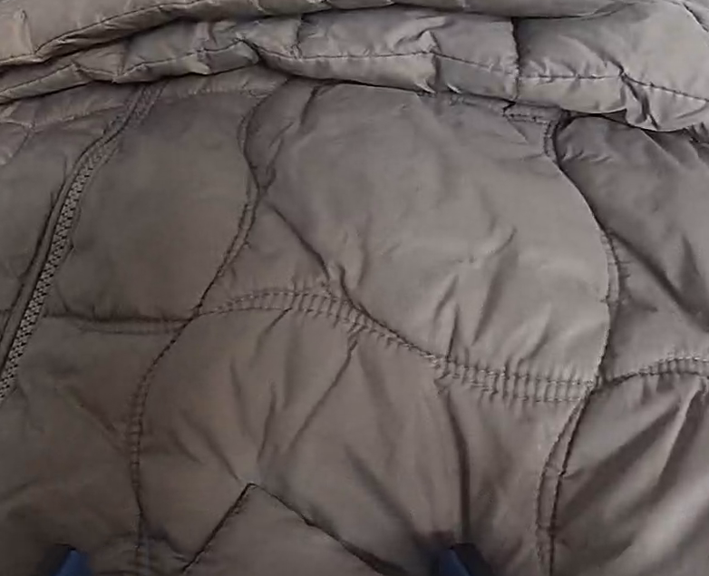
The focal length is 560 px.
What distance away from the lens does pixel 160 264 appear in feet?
0.440

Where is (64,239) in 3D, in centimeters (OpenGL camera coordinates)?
(-8.4, 1.7, -14.8)

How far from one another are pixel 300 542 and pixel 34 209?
0.447 ft

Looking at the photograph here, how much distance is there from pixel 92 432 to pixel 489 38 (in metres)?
0.156

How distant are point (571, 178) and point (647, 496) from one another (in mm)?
85

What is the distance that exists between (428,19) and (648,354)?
0.383 ft

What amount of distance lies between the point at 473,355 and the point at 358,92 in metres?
0.097

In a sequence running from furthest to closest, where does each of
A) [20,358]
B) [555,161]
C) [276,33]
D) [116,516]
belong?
1. [276,33]
2. [555,161]
3. [20,358]
4. [116,516]

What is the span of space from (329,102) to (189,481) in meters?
0.118

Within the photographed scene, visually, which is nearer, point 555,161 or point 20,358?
point 20,358

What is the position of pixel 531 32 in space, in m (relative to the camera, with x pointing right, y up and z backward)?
(0.057, 0.081, -0.155)

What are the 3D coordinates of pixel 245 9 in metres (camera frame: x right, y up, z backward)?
(-0.030, 0.091, -0.161)

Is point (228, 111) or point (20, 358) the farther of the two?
point (228, 111)

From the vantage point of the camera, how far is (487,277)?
12.0 cm

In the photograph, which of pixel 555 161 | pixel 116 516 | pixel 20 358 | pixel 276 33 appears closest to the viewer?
pixel 116 516

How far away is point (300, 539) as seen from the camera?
0.305 ft

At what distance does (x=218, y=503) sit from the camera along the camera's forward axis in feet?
0.322

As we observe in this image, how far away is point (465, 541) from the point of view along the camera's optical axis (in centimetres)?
9.3

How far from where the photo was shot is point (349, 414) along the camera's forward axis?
10.6 cm

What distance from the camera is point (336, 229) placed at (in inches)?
5.17

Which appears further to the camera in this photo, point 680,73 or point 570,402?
point 680,73

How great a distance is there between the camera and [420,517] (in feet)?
0.310

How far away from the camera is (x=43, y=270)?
14.3 centimetres
